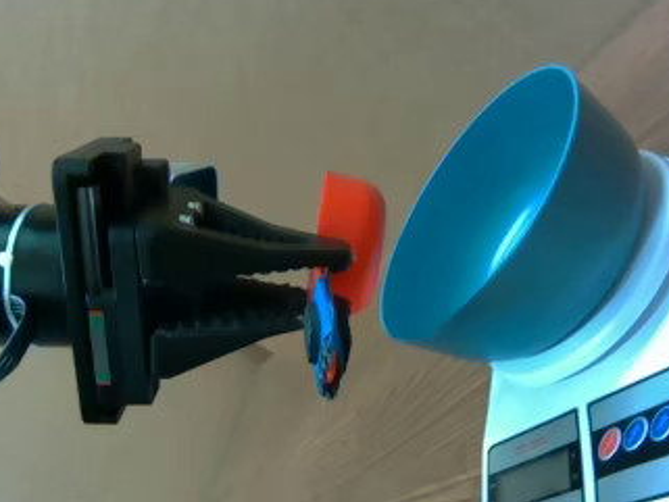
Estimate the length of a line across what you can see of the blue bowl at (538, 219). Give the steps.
True span ~ 13.4 cm
Edge pixels: (432, 346), (609, 117)
Span in pixels = sqrt((609 - 432)**2 + (346 - 117)**2) = 289 px
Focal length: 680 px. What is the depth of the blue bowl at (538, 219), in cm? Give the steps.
Distance from the camera = focal length * true span / span in pixels = 680 * 13.4 / 289 = 31.5 cm
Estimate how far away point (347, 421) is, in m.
0.663
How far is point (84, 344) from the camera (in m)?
0.241
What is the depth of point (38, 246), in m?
0.241
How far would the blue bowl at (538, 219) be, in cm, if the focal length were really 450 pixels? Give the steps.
Distance from the camera = focal length * true span / span in pixels = 450 * 13.4 / 289 = 20.9 cm
